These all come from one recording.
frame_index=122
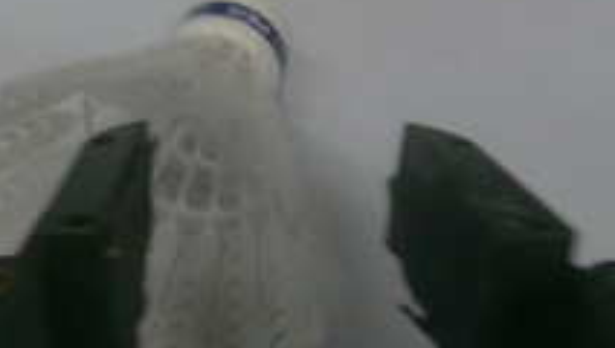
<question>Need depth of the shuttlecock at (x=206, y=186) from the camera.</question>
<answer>10 centimeters</answer>
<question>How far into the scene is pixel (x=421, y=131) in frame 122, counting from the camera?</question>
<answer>10 centimeters</answer>
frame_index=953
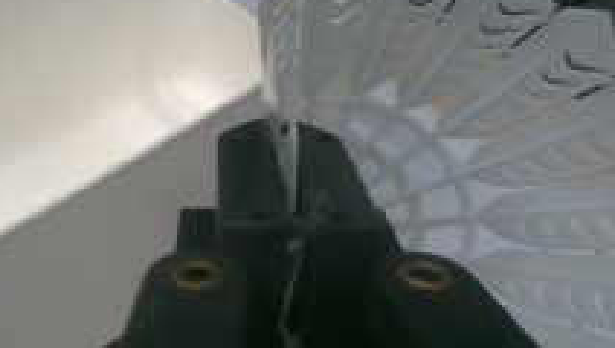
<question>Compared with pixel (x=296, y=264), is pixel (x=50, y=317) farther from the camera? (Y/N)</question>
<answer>Y</answer>
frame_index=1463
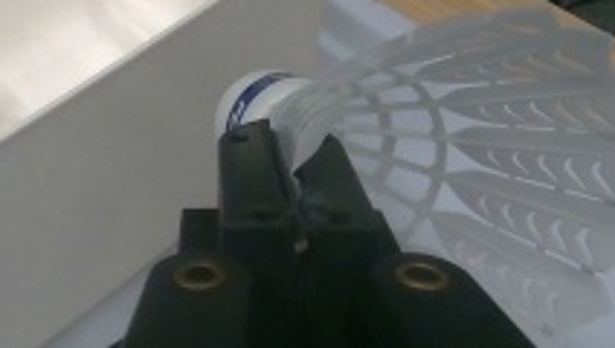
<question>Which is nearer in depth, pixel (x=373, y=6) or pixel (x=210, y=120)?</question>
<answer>pixel (x=210, y=120)</answer>
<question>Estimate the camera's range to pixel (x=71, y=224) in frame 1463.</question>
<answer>21 centimeters</answer>
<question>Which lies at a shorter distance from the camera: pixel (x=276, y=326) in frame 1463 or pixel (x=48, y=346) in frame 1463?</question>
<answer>pixel (x=276, y=326) in frame 1463</answer>
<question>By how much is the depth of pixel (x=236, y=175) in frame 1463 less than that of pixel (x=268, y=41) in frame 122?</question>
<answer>2 centimeters</answer>
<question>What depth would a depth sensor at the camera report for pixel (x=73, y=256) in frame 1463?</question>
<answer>23 centimeters</answer>
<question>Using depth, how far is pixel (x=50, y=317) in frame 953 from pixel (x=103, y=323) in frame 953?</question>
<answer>3 centimeters</answer>
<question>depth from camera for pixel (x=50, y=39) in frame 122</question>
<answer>14 centimeters</answer>
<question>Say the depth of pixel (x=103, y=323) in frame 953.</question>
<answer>26 centimeters</answer>
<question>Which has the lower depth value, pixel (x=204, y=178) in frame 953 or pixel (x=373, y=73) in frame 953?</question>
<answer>pixel (x=373, y=73) in frame 953</answer>
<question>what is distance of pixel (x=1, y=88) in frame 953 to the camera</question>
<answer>36 centimeters</answer>
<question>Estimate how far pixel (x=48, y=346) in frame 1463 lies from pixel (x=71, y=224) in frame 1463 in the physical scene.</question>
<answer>9 centimeters</answer>
